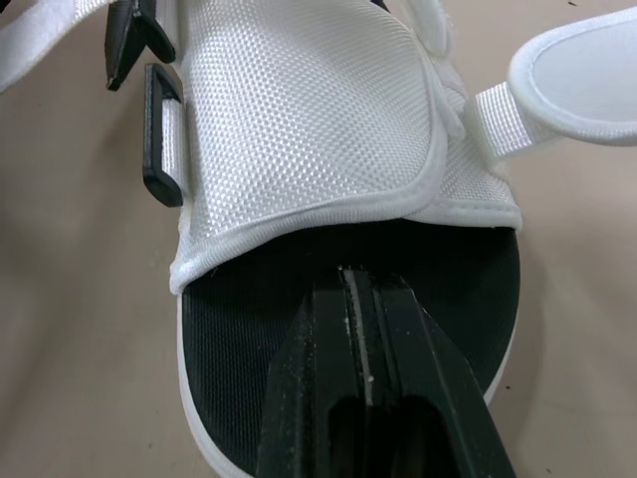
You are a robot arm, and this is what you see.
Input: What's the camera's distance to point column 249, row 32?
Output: Close to 10.2 centimeters.
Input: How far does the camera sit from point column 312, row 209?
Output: Close to 8.2 centimeters.
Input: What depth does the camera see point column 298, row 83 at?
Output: About 9.5 centimeters.
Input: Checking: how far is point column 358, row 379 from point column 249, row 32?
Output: About 9.1 centimeters.
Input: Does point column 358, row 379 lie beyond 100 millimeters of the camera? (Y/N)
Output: N.
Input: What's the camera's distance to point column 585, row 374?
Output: Approximately 11.8 centimeters.
